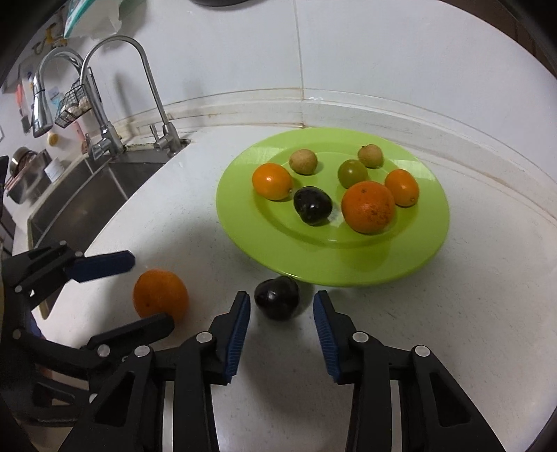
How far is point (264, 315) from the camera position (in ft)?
0.435

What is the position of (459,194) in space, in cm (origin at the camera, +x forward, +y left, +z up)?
(18.5, -21.0, 5.3)

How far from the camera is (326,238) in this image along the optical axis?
0.522ft

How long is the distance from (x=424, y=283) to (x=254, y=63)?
36.4 centimetres

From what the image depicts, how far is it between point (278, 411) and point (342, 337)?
0.065m

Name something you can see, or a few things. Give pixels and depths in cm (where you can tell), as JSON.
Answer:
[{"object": "dark fruit", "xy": [277, 298], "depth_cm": 11.3}, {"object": "sink", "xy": [80, 204]}, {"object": "green plate", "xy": [411, 268], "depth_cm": 12.0}]

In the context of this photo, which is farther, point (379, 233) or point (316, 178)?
point (316, 178)

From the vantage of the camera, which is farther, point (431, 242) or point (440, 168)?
point (440, 168)

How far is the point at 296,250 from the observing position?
146 mm

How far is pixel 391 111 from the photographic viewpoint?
0.235m

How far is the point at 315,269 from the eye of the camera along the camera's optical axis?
0.132m

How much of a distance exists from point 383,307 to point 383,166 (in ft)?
0.517

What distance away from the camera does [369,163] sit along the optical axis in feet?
0.669

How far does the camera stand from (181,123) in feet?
1.248

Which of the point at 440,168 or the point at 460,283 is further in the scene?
the point at 440,168

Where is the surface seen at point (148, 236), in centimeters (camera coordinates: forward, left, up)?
(18.9, 13.6, 0.3)

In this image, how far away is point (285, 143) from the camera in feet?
0.778

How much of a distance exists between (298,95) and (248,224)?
245 millimetres
